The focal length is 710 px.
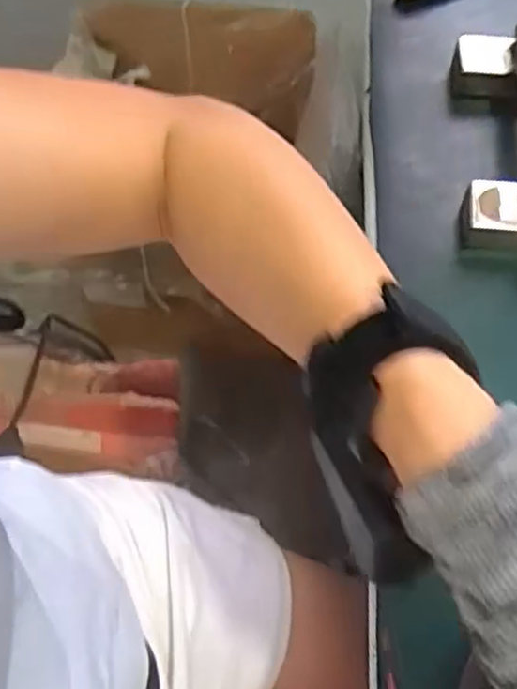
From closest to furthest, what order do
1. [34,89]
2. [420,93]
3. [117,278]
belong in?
[34,89]
[420,93]
[117,278]

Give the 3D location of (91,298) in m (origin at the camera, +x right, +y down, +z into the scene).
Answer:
(-0.227, -0.067, 1.004)

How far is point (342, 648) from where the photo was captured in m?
0.58

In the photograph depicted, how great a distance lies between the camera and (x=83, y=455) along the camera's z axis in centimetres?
63.6

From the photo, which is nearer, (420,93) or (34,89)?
(34,89)

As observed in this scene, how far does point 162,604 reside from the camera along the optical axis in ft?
1.80

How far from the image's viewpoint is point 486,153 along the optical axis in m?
0.51

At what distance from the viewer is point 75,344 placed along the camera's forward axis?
0.70 meters

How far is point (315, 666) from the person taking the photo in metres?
0.58

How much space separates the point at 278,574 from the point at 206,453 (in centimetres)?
59.4

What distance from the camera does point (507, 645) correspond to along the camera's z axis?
7.09 inches

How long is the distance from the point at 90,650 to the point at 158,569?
0.14 m

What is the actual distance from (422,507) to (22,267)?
0.79 m

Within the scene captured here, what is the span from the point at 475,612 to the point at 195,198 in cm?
18.5

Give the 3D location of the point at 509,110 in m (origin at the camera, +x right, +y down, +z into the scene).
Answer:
(0.193, -0.180, 0.523)

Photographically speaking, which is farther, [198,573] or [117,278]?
[117,278]

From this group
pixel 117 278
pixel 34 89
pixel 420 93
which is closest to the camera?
pixel 34 89

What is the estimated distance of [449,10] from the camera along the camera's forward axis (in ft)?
1.84

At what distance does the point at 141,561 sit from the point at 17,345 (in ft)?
0.88

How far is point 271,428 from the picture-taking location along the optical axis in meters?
1.16

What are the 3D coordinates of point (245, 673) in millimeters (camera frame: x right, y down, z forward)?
(-7, 237, 534)

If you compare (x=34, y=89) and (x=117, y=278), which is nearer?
(x=34, y=89)

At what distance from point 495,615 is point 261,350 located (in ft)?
3.52
